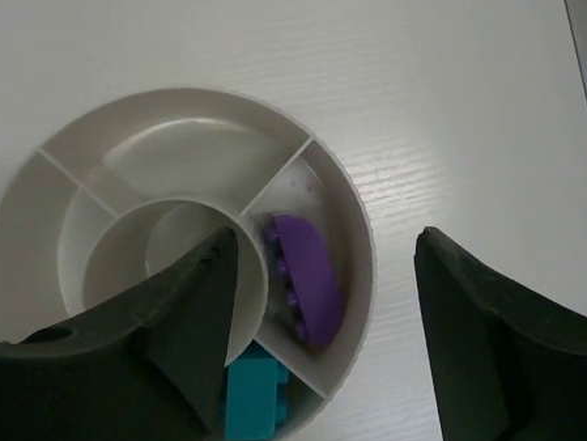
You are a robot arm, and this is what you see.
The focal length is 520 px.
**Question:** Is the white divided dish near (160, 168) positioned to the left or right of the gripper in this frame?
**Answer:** Confirmed: left.

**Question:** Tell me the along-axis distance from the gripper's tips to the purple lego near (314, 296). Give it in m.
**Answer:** Estimated 0.027 meters.

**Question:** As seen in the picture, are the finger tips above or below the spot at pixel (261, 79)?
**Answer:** The finger tips appear below the spot at pixel (261, 79) in the picture.

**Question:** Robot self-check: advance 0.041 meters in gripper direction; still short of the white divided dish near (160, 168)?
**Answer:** yes

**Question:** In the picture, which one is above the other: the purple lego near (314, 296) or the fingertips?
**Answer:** The fingertips appear above the purple lego near (314, 296) in the picture.

